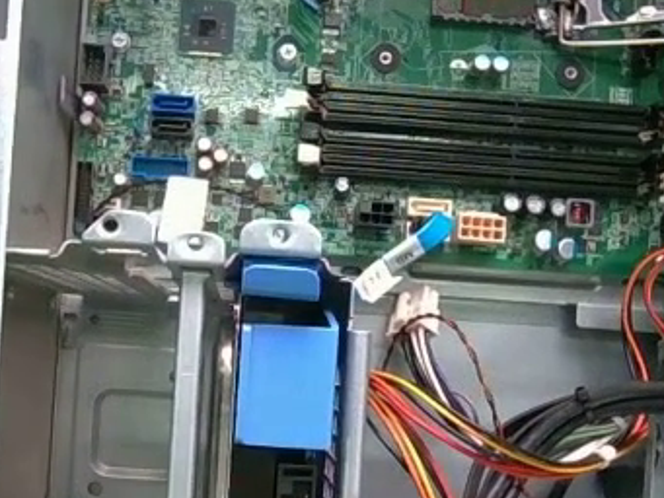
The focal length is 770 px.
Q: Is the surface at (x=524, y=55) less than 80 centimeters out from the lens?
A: yes
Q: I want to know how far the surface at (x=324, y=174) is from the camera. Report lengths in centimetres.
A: approx. 31.1 centimeters
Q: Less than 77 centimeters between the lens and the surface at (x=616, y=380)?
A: yes
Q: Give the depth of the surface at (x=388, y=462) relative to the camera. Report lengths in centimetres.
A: approx. 31.7 centimeters
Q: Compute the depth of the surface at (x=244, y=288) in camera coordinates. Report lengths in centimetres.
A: approx. 16.0 centimeters
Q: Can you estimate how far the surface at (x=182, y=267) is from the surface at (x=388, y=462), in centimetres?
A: approx. 18.3 centimeters
